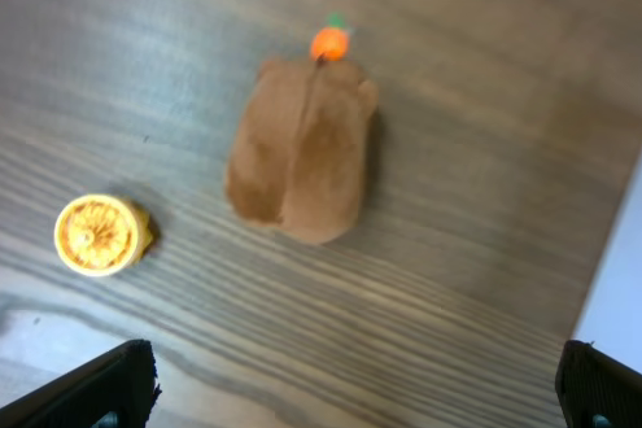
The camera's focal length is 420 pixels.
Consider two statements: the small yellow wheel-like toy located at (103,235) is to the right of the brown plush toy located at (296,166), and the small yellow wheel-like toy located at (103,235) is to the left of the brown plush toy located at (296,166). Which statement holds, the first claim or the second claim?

The second claim

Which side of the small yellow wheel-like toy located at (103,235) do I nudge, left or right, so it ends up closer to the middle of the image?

Left

